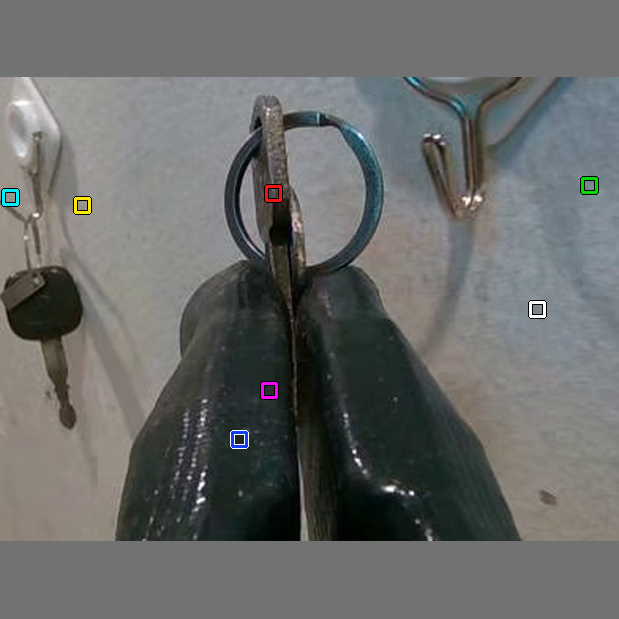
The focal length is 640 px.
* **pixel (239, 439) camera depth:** 6 centimetres
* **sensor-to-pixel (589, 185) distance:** 11 centimetres
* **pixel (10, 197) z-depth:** 31 centimetres
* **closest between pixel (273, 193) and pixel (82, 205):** pixel (273, 193)
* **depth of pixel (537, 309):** 13 centimetres
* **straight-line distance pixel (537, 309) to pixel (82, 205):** 20 centimetres
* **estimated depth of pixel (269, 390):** 7 centimetres
